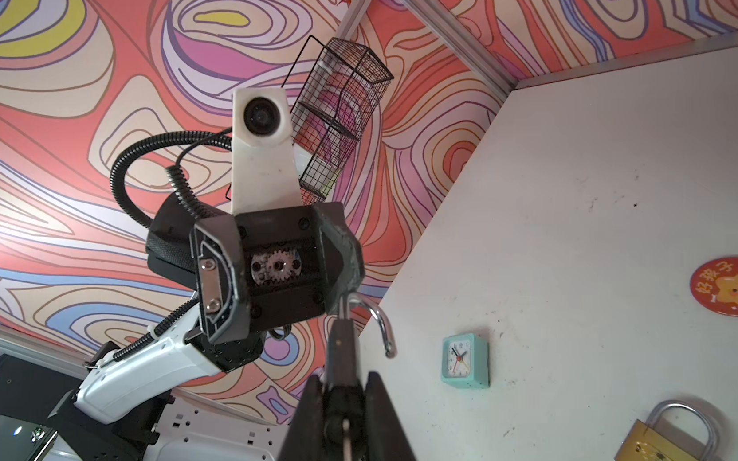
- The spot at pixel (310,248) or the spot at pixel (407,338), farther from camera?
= spot at pixel (407,338)
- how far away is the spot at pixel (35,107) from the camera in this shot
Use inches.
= 19.2
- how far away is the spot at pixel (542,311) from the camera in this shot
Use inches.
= 16.2
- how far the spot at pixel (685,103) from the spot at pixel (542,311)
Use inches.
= 11.3
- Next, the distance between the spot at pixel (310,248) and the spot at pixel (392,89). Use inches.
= 22.8
